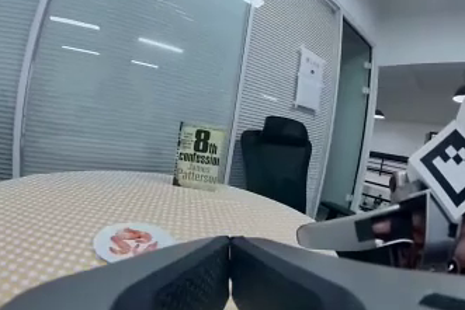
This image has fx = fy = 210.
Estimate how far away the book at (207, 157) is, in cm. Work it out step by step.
Real size ≈ 18.9 cm
Opposite edges: (177, 153), (226, 160)
Size in the image = √((226 - 177)² + (160 - 153)²) = 49 px
Depth = focal length × real size / size in the image = 210 × 18.9 / 49 = 81.0 cm
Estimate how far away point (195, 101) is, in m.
1.136
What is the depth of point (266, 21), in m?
1.333
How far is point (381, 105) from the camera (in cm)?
349.1
